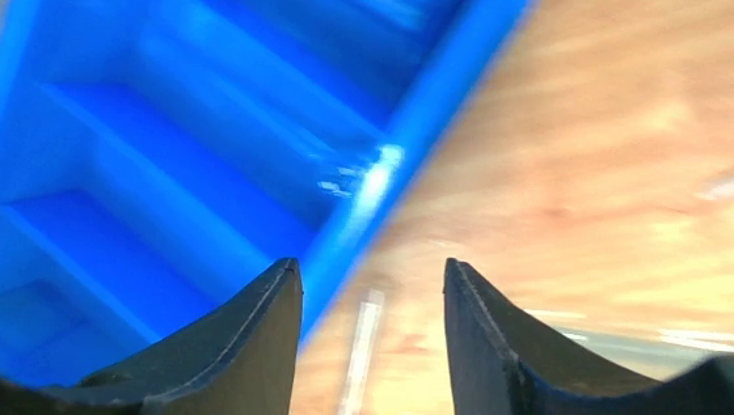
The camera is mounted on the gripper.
For this image, determine the depth of pixel (431, 186).
A. 10.8 cm
B. 17.9 cm
C. 29.8 cm
C.
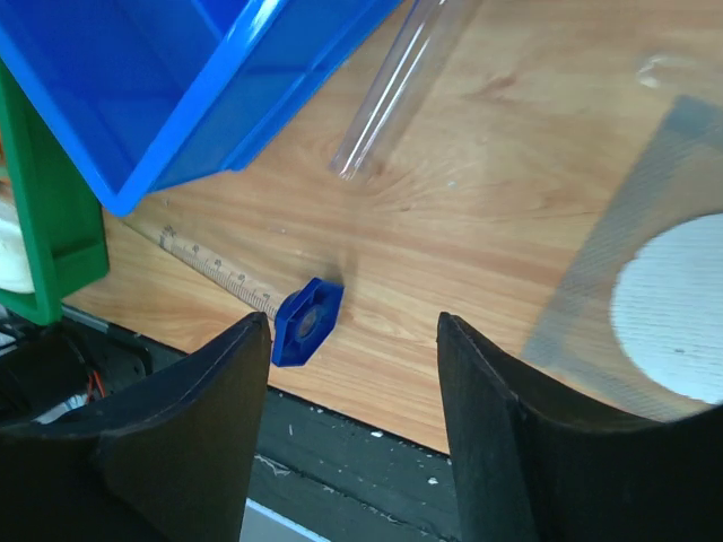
For this image, determine the depth of pixel (394, 136).
A. 35.7 cm
B. 84.6 cm
C. 55.0 cm
D. 23.2 cm
D.
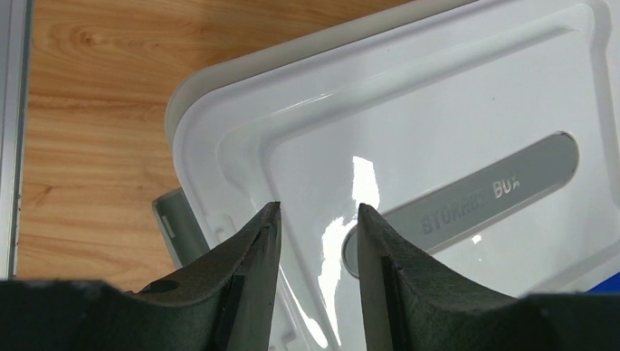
For this image, determine the depth of pixel (421, 284).
A. 7.6 cm
B. 2.1 cm
C. 4.9 cm
D. 3.2 cm
A.
